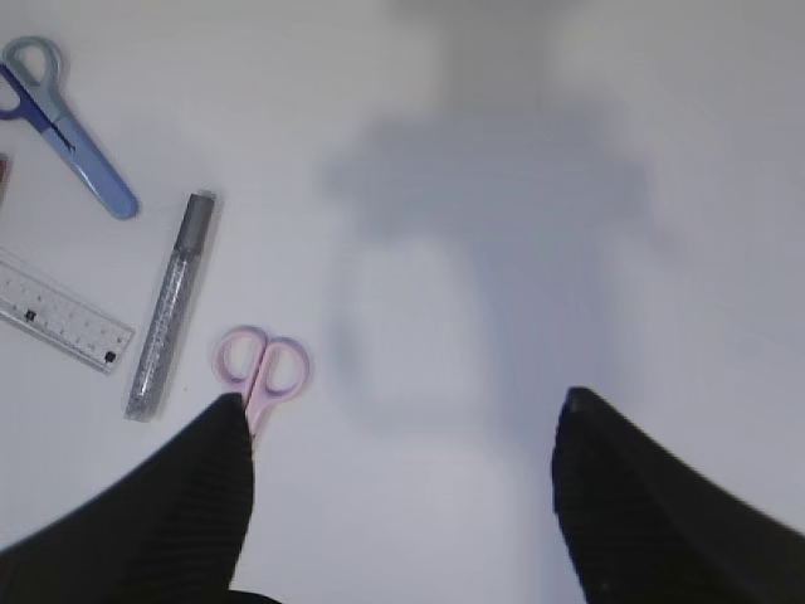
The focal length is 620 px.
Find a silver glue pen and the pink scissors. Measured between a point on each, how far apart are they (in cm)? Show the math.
Silver glue pen: pixel (183, 267), depth ≈ 34.0 cm
Pink scissors: pixel (260, 397), depth ≈ 34.0 cm
Difference in the image plane ≈ 8.3 cm
Depth difference = 34.0 − 34.0 = 0.0 cm
Total distance = √(difference in the image plane² + depth difference²) = √(8.3² + 0.0²) = 8.3 cm
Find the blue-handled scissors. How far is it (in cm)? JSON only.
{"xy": [43, 107], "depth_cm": 35.2}
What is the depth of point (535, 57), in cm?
33.2
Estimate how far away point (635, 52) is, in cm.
32.7
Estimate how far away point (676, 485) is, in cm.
8.3
